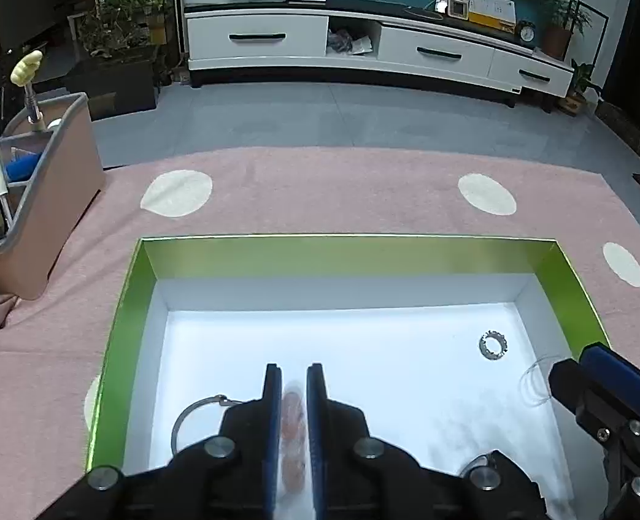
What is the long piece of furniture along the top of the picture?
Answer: A low white cabinet with drawers
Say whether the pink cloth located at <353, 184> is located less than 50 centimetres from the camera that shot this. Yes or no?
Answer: Yes
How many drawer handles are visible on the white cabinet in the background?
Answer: Three
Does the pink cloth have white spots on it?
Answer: Yes, it does
